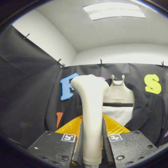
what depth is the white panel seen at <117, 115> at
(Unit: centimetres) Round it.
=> 19 cm
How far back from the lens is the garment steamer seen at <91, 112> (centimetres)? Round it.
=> 12 cm
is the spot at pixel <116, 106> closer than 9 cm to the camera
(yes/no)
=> No
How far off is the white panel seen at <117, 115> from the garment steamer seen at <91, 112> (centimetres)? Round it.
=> 13 cm
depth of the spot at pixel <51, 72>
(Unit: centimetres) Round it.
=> 95 cm
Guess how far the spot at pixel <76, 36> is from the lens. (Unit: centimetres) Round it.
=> 148 cm
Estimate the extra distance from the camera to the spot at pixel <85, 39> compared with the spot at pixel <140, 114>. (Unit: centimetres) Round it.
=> 139 cm
